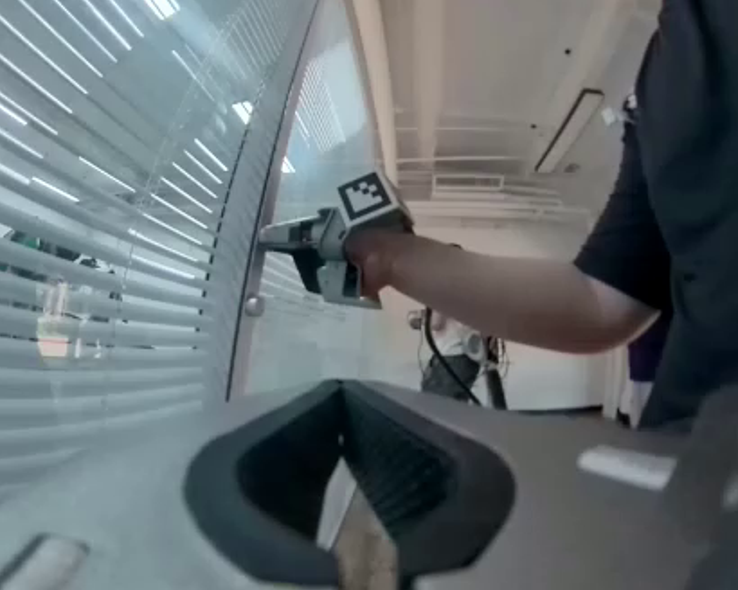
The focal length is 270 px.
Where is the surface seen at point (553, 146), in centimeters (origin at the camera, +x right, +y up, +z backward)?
(207.3, 150.5, -245.9)

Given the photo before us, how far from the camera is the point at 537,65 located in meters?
2.134

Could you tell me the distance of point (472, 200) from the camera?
3787mm

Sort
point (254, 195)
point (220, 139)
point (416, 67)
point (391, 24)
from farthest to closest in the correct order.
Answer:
point (416, 67), point (391, 24), point (254, 195), point (220, 139)

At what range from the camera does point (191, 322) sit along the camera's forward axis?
0.931 feet

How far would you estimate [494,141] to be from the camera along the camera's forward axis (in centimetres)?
341.9

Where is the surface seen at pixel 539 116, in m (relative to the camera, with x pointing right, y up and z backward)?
(2.301, 2.182, -2.830)

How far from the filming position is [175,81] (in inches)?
7.53

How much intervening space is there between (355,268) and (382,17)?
3037mm

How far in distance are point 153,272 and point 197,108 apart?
0.665ft

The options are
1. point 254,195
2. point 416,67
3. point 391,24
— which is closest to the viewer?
point 254,195

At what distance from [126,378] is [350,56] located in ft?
4.618

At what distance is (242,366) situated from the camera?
361 mm

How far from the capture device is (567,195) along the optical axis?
3828 mm

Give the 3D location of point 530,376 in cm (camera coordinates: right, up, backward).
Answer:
(230.9, -121.7, -374.4)

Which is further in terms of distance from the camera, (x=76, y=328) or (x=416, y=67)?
(x=416, y=67)

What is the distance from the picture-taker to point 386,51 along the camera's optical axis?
221.1cm

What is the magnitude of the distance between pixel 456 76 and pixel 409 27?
2.602 feet

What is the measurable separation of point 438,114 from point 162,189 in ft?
12.337

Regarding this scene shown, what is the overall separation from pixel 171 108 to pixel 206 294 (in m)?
0.224

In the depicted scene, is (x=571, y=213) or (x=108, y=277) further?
(x=571, y=213)

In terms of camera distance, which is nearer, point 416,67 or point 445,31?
point 445,31

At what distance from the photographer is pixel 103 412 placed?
0.568 feet
